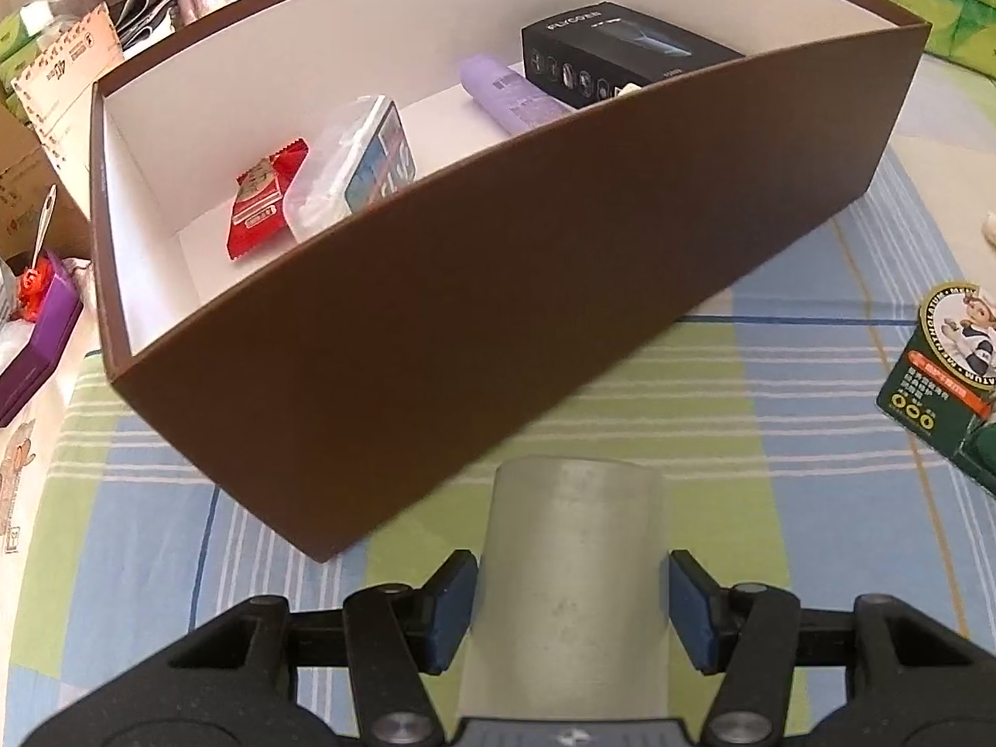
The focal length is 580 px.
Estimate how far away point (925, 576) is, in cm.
18.1
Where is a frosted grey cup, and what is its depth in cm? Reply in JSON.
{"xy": [573, 548], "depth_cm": 11.7}
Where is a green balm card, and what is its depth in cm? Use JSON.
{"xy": [971, 386], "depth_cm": 22.2}
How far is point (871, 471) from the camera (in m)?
0.204
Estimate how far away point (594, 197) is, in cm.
14.1
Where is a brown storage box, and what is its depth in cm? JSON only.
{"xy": [460, 300], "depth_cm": 13.7}
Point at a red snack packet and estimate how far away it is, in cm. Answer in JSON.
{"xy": [263, 200], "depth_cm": 24.7}
